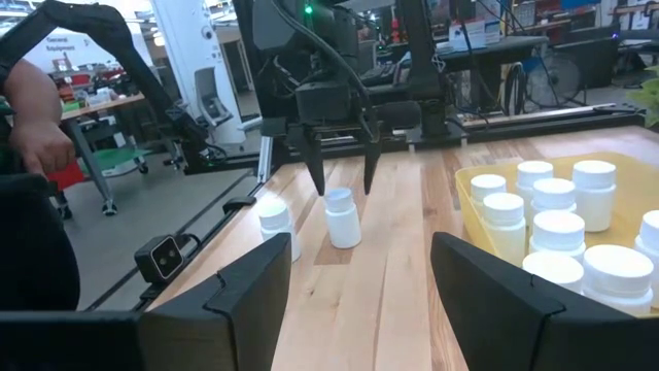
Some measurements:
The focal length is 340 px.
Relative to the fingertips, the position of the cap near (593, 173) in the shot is higher.
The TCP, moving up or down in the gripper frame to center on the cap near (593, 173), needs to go 50 millimeters down.
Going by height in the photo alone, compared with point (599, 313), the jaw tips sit higher.
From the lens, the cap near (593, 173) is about 339 millimeters away.
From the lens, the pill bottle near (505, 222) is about 311 millimeters away.
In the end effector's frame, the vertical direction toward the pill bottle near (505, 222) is down.
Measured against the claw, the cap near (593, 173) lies right.
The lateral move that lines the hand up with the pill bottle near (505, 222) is 151 millimeters right.
